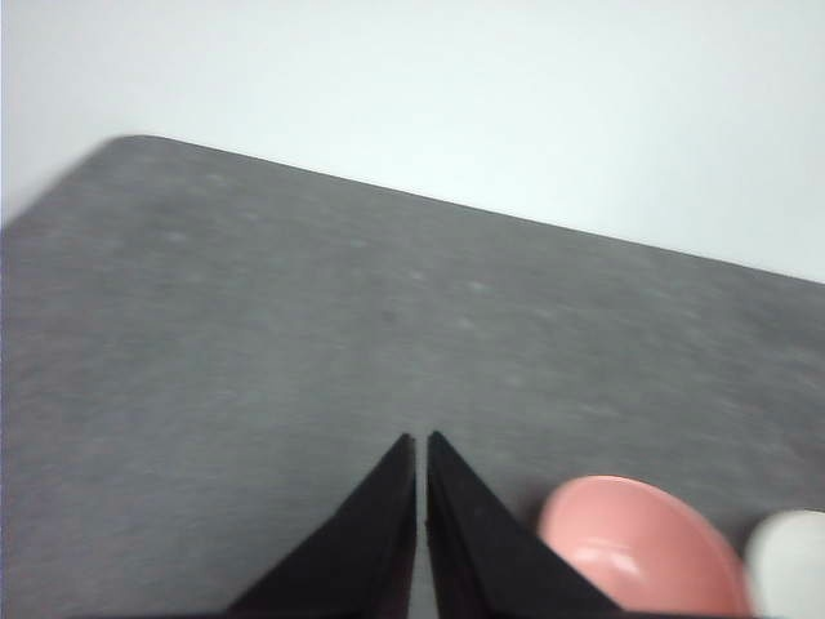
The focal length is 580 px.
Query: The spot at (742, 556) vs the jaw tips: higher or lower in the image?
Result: lower
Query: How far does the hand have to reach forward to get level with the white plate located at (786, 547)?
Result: 225 mm
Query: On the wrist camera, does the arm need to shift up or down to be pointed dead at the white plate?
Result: down
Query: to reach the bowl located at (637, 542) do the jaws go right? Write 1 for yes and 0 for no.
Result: 1
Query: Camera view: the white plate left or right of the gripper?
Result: right
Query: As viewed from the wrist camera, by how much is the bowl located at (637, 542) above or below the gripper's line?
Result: 203 mm down
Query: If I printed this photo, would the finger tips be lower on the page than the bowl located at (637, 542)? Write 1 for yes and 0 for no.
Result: 0
